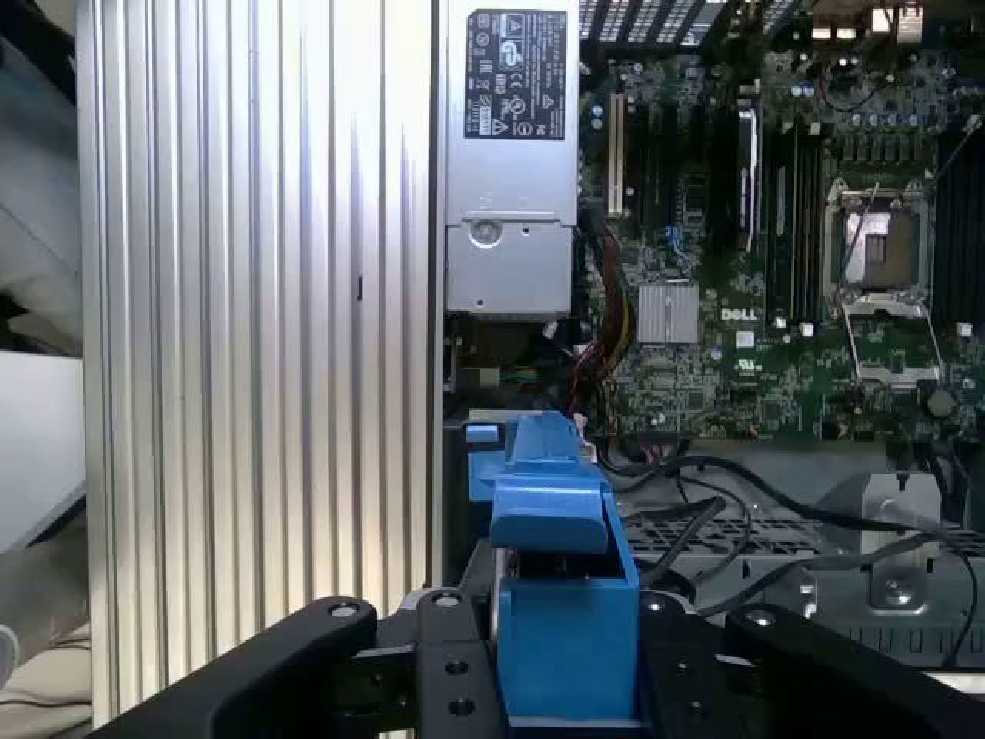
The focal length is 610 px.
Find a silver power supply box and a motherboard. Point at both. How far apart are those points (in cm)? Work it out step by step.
Silver power supply box: at (514, 153), depth ≈ 30.4 cm
Motherboard: at (768, 262), depth ≈ 44.4 cm
Offset across the image ≈ 19.3 cm
Depth offset = 44.4 - 30.4 = 14.0 cm
Straight-line distance = √(offset across the image² + depth offset²) = √(19.3² + 14.0²) = 23.8 cm
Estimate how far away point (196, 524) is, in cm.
48.2
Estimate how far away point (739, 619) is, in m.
0.104
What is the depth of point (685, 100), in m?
0.443
